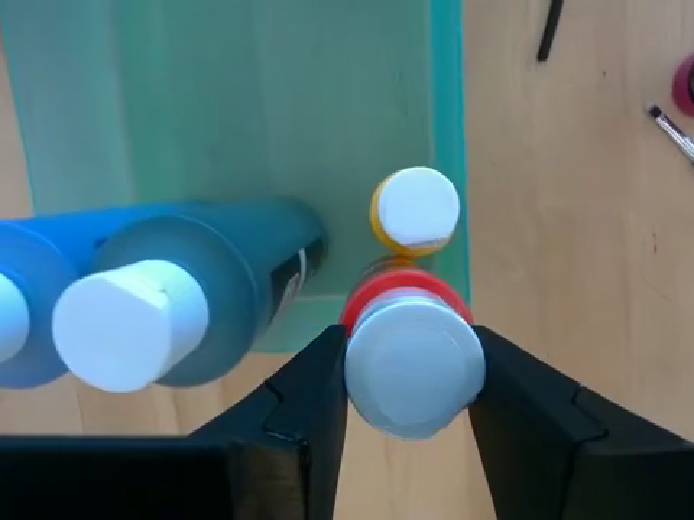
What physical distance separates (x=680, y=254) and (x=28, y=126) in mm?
364

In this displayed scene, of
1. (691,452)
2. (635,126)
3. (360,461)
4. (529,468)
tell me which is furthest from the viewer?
(360,461)

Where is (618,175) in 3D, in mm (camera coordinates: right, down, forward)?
(142, -44, 239)

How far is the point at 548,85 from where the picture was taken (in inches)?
9.27

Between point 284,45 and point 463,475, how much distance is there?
0.263 m

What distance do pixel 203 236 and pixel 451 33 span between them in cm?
18.0

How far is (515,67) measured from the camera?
0.236 meters

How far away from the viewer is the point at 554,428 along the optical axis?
62mm

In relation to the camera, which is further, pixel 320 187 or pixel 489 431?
pixel 320 187

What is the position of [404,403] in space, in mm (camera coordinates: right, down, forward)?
(11, 27, 87)

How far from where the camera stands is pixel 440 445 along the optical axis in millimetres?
273

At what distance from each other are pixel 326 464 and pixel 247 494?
1.42 inches

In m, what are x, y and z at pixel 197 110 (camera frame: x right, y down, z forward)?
(-0.080, -0.081, 0.255)

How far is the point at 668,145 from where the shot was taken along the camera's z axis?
235mm

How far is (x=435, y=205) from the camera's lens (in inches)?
5.98

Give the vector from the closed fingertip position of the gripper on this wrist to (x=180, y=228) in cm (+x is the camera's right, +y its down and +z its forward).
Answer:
(-5.8, -2.8, 1.7)

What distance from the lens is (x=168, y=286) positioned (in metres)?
0.107

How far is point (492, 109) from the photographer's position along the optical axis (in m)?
0.240

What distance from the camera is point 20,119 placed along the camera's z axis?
0.265 m

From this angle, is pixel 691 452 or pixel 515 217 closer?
pixel 691 452

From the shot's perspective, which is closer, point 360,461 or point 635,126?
point 635,126

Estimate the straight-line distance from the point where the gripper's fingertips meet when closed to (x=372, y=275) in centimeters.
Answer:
2.4

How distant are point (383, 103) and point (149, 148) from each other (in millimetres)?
130

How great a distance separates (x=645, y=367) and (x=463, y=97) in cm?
18.0

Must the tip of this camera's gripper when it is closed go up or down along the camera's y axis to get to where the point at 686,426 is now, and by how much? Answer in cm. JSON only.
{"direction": "down", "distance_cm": 7.5}

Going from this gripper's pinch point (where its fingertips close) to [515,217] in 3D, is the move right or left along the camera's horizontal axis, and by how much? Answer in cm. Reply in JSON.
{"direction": "right", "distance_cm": 7.7}

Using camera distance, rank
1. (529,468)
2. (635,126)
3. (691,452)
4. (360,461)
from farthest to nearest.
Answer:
(360,461), (635,126), (529,468), (691,452)
